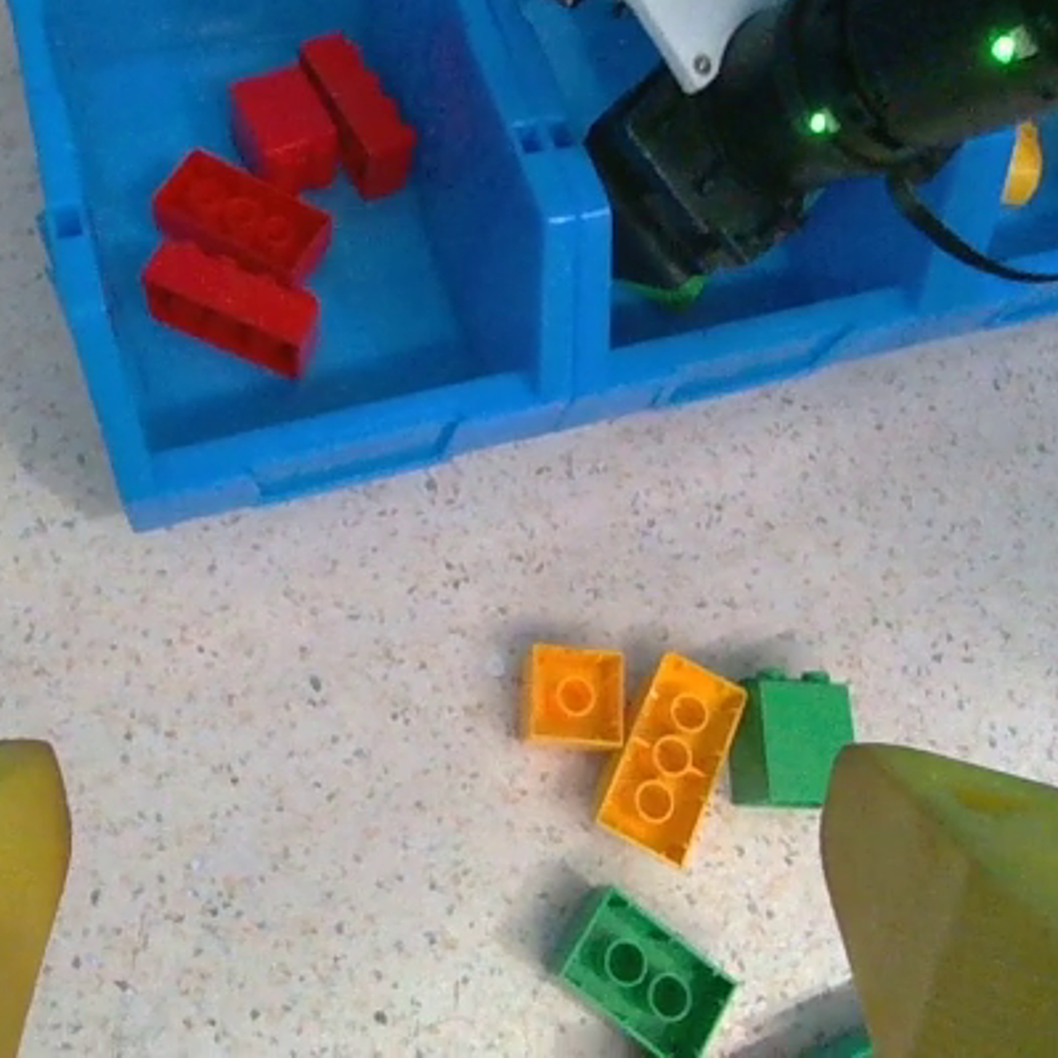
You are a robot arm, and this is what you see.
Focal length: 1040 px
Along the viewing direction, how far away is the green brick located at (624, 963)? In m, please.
~0.318 m

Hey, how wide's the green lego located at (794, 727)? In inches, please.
~1.5 in

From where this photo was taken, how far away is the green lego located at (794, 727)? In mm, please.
~339 mm

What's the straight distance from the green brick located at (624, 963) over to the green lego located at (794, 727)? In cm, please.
~9.2 cm

